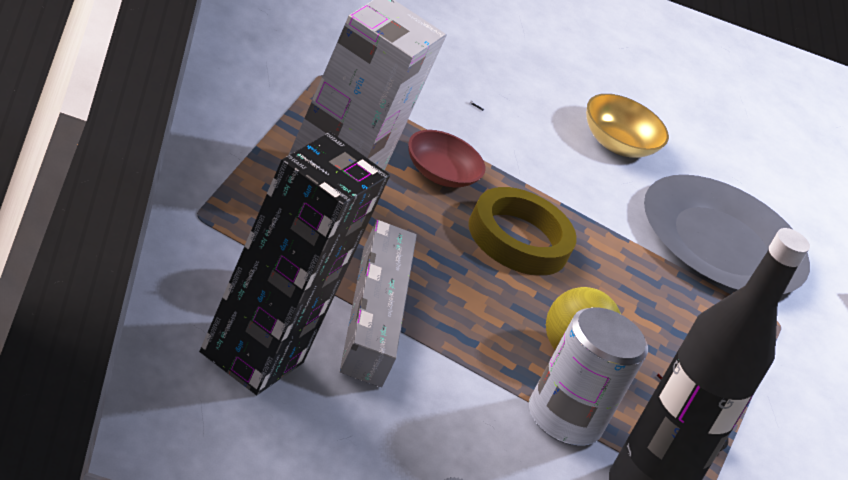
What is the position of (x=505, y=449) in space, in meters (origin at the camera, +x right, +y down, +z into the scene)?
(0.073, 0.187, 2.268)

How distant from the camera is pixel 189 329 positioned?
2.234m

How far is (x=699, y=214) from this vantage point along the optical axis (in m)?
2.686

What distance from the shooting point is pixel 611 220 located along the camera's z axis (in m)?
2.624

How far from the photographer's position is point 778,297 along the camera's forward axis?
215.1 cm

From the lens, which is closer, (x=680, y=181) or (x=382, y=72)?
(x=382, y=72)

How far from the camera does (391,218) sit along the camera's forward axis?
247.8 cm

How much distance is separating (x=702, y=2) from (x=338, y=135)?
2541 millimetres

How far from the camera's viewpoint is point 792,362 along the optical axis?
2.546 metres

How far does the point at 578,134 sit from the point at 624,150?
0.196 ft

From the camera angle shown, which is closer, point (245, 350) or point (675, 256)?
point (245, 350)

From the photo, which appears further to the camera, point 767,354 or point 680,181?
point 680,181

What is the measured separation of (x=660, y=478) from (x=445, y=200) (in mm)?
429

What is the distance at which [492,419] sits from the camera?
2.295 meters

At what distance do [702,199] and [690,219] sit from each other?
4.2cm

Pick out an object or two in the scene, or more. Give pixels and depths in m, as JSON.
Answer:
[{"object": "box", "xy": [378, 304], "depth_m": 2.299}, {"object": "bowl", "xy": [445, 158], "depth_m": 2.588}]

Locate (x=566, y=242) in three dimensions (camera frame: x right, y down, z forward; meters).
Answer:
(0.141, 0.002, 2.514)

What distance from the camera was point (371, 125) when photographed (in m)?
2.376
